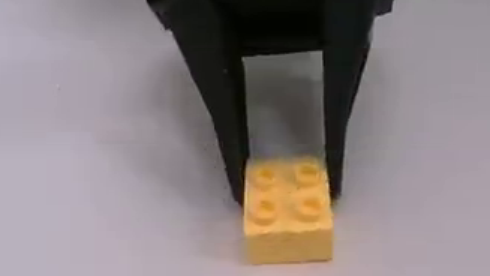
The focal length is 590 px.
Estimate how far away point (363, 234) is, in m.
0.235
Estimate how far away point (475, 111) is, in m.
0.287
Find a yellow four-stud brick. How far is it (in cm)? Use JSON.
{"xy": [289, 234], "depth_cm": 21.2}
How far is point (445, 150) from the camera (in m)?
0.268
